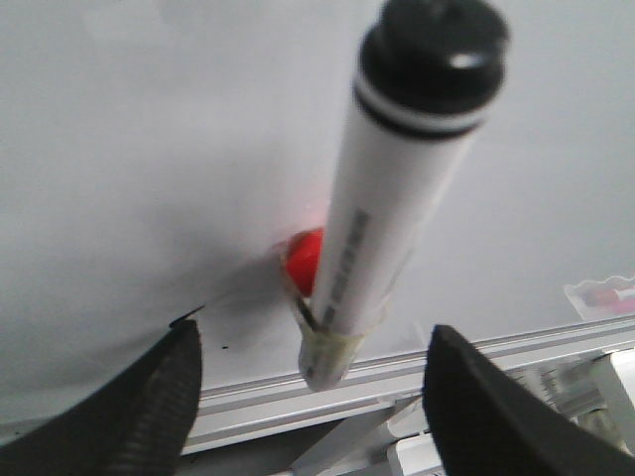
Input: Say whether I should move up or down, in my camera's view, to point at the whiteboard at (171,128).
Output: up
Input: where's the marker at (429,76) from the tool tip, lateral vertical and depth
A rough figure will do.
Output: 1 cm to the right, 7 cm up, 5 cm back
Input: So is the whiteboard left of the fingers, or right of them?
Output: left
